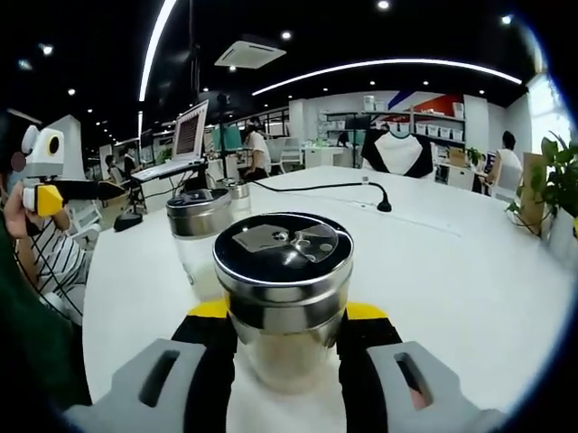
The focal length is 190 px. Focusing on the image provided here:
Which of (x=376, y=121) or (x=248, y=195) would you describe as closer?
(x=248, y=195)

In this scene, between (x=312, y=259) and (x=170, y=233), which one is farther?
(x=170, y=233)

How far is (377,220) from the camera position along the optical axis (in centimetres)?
35.9

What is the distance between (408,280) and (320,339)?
18.7 centimetres

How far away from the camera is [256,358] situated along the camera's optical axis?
3.00 inches

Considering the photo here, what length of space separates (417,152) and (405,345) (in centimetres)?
122.0

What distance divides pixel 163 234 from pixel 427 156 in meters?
1.29

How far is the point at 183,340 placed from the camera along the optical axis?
56 mm

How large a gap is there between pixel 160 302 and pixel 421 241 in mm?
400

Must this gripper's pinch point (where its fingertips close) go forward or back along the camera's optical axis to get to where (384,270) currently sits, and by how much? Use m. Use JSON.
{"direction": "forward", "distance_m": 0.090}

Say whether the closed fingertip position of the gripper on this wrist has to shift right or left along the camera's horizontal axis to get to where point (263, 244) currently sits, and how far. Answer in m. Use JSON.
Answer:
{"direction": "left", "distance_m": 0.021}

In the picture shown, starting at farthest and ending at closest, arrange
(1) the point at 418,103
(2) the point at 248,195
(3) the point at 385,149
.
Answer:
1. (1) the point at 418,103
2. (3) the point at 385,149
3. (2) the point at 248,195

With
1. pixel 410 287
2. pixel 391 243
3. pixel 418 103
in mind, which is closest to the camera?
pixel 410 287

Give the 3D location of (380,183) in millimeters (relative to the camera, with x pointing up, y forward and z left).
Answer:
(127, 675, -364)

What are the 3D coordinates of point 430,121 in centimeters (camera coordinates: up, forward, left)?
(228.1, 319.4, -343.5)

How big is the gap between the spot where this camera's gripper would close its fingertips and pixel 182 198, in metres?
0.12

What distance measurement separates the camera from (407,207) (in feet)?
1.38

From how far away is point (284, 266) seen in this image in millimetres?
61

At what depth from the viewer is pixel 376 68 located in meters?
3.15

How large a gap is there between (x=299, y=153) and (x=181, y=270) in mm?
3517

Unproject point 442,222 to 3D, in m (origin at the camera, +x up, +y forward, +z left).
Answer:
(-0.015, 0.326, -0.352)

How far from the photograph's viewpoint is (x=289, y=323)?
0.06 meters

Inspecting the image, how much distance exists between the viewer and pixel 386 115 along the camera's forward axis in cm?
408.4

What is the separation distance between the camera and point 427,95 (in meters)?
3.11

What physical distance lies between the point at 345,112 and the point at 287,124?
6.546ft

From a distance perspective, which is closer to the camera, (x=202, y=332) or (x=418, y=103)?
(x=202, y=332)

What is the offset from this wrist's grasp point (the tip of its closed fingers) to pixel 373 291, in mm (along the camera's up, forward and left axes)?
(-30, 59, -85)
